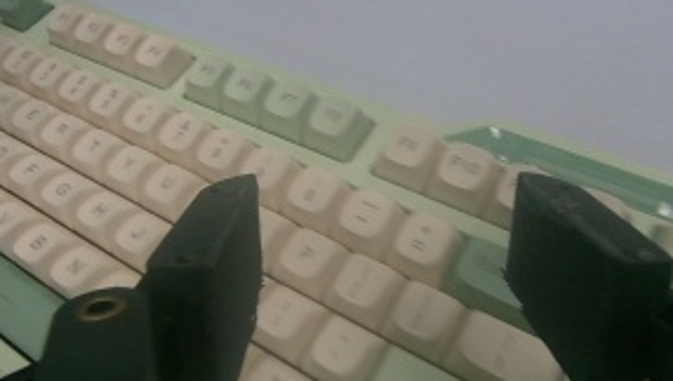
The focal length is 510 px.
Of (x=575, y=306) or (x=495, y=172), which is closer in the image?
(x=575, y=306)

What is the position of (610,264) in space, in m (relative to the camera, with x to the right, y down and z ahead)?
(0.040, 0.011, 0.073)

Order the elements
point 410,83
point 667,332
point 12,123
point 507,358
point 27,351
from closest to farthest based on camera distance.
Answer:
1. point 667,332
2. point 507,358
3. point 27,351
4. point 12,123
5. point 410,83

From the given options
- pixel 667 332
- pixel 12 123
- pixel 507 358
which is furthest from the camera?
pixel 12 123

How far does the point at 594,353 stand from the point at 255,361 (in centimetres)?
8.6

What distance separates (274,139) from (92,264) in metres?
0.071

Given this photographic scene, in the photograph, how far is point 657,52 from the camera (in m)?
0.229

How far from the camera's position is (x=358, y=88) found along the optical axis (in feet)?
0.782

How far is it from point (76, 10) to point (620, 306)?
0.795ft

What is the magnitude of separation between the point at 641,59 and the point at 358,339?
0.619 ft

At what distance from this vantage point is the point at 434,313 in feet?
0.436

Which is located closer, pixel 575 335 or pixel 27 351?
pixel 575 335

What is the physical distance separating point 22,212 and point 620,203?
0.619 ft

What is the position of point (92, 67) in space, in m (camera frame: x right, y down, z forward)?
(-0.103, -0.052, 0.221)

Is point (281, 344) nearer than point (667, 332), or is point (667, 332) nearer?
point (667, 332)

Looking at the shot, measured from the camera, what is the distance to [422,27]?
0.260 m

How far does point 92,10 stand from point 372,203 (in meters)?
0.166

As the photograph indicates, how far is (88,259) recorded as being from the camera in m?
0.160

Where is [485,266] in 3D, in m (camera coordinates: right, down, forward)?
(0.040, 0.021, 0.136)

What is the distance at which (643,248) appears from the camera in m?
0.075

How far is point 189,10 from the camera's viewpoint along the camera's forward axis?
295 millimetres

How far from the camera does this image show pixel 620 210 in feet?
0.451

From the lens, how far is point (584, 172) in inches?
6.11
